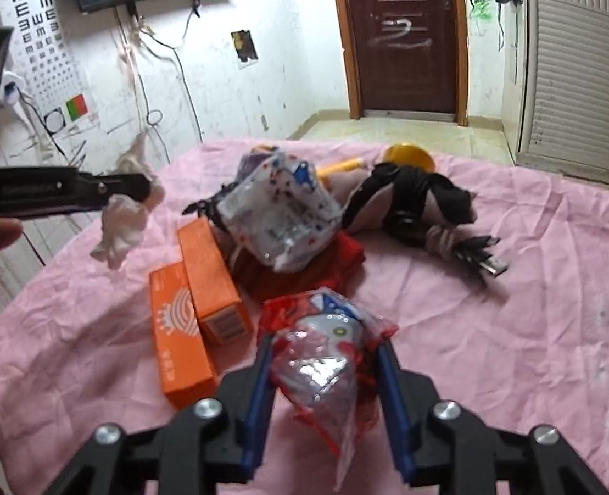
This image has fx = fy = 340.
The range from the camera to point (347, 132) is two thousand three hundred thirty-six millimetres.
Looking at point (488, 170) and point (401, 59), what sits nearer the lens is point (488, 170).
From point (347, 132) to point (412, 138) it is four hundred eighty-two millimetres.
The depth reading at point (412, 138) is two thousand one hundred six millimetres.
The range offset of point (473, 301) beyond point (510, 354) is twenty-nine millimetres.
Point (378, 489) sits one hundred three millimetres from the camera.
